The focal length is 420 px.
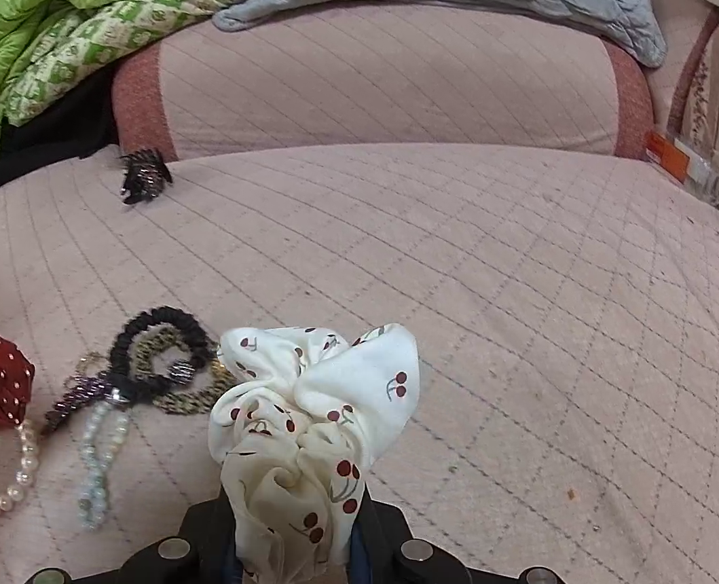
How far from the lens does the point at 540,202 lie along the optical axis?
0.366m

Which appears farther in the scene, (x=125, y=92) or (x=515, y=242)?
(x=125, y=92)

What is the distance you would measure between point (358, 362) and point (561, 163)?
1.531ft

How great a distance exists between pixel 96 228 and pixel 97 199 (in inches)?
3.59

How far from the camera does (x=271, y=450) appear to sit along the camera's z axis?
9.1 centimetres

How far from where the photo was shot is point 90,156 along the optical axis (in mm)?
516

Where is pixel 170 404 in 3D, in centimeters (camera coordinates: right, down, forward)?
(-9.4, 5.4, 18.6)

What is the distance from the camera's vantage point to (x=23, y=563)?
0.371 ft

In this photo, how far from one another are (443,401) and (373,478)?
0.179 feet

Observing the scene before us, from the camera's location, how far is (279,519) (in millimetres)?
81

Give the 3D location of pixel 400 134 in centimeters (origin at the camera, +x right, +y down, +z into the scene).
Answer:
(5.8, -20.5, 51.4)

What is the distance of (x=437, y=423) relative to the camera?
190 mm

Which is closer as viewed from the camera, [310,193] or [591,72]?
[310,193]

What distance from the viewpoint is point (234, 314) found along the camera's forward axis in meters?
0.247

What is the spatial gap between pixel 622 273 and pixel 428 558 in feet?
0.982

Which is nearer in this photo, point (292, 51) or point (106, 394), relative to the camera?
point (106, 394)

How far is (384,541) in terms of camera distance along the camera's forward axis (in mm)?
79

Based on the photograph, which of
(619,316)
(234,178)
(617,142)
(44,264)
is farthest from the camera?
(617,142)

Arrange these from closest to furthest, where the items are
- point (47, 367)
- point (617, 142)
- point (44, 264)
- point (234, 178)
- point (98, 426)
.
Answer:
point (98, 426) → point (47, 367) → point (44, 264) → point (234, 178) → point (617, 142)

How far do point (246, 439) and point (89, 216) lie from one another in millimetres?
400

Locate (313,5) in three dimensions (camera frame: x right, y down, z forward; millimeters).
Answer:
(-40, -379, 452)

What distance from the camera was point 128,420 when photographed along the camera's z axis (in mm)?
184

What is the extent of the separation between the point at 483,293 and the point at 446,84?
1.139 feet
